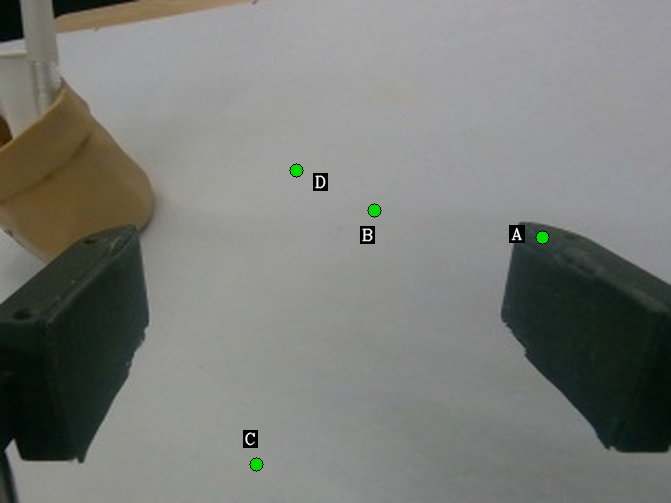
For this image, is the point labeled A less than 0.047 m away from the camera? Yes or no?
No.
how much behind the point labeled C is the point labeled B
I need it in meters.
0.057 m.
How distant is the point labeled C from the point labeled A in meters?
0.112 m.
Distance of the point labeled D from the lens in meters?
0.234 m.
